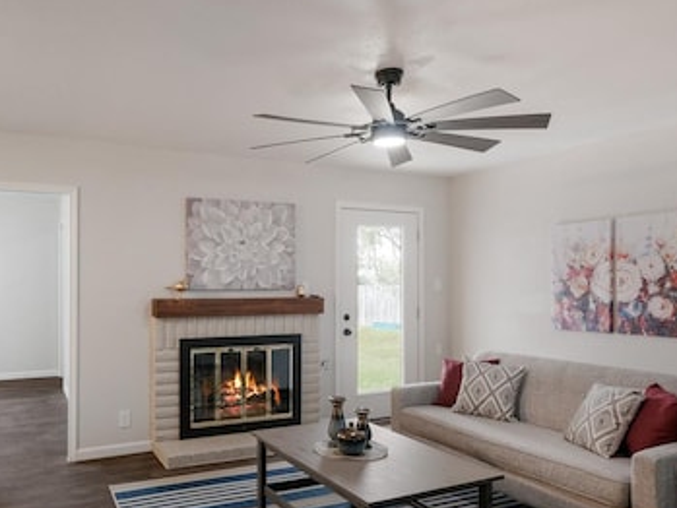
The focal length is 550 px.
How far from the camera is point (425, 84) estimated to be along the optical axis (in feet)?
10.4

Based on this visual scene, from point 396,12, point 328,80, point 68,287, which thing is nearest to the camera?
point 396,12

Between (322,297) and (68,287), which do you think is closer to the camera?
(68,287)

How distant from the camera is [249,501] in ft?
10.6

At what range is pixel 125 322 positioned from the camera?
13.6 ft

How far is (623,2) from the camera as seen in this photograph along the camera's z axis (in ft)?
7.89

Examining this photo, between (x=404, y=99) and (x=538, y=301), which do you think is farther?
(x=538, y=301)

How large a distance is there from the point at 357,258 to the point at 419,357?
123cm

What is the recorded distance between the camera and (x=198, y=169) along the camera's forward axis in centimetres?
452

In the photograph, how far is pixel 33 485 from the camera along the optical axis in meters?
3.34

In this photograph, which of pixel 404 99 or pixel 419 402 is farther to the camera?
pixel 419 402

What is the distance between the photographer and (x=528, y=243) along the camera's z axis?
16.8 ft

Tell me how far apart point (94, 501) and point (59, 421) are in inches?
85.0

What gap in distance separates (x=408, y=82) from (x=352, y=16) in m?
0.84

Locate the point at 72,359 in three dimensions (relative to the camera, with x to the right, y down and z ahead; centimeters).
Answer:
(-202, 80, 392)

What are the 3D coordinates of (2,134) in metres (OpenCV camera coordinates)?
(-2.41, -0.85, 3.77)

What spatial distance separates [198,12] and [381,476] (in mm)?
2163

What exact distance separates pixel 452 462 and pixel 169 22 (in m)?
2.43

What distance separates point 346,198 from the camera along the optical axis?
5285 millimetres

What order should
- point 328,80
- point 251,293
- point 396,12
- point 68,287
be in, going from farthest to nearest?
1. point 251,293
2. point 68,287
3. point 328,80
4. point 396,12

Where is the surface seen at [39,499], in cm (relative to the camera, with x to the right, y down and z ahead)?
(-186, 153, 314)

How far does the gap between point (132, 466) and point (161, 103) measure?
254 cm

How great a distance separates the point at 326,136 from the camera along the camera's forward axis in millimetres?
4120
